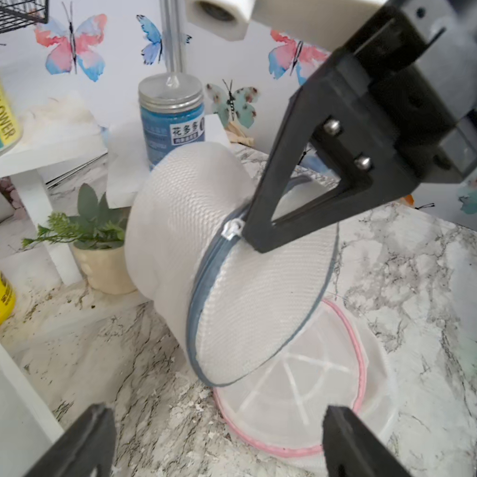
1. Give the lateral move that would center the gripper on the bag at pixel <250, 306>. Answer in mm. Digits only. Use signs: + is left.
-20
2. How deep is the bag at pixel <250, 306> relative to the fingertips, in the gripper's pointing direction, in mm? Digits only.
92
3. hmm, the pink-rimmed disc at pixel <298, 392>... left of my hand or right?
right
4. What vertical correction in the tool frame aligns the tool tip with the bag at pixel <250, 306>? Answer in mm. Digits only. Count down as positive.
31
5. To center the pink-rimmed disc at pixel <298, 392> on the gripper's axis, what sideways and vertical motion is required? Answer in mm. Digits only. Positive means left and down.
(-79, 170)
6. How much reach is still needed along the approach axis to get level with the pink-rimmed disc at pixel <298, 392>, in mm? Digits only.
147
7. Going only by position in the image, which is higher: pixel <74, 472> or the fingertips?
the fingertips
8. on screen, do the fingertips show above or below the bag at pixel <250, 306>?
below
